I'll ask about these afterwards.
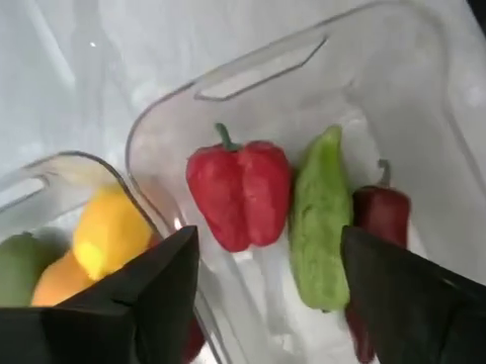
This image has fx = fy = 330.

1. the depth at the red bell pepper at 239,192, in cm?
20.6 centimeters
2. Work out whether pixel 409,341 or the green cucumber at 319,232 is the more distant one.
The green cucumber at 319,232
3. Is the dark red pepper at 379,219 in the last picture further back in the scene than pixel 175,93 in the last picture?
No
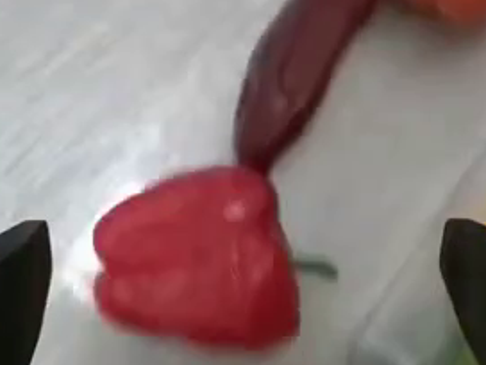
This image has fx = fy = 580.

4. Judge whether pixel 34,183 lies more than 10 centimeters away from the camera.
Yes
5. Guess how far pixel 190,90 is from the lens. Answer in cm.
27.4 centimeters
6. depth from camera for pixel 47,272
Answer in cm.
10.3 centimeters
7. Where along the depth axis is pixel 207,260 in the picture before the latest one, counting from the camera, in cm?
26.9 centimeters
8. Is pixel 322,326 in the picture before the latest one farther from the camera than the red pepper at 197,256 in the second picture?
Yes
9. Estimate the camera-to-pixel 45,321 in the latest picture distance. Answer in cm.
24.8 centimeters
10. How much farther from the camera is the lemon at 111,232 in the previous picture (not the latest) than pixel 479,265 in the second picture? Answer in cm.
11.6 centimeters
